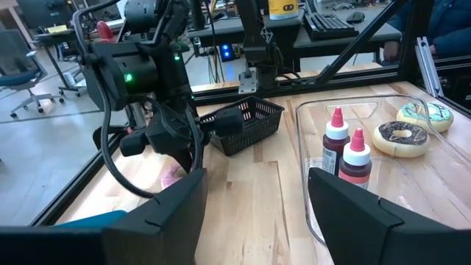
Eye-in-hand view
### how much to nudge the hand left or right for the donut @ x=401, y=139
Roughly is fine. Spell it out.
Right twenty-five centimetres.

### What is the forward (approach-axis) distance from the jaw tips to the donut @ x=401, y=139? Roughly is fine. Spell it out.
Twenty-six centimetres.

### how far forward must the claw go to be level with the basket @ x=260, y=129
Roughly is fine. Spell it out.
Thirty-five centimetres.

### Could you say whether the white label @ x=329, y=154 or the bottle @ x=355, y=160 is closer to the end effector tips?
The bottle.

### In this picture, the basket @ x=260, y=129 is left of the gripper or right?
Right.

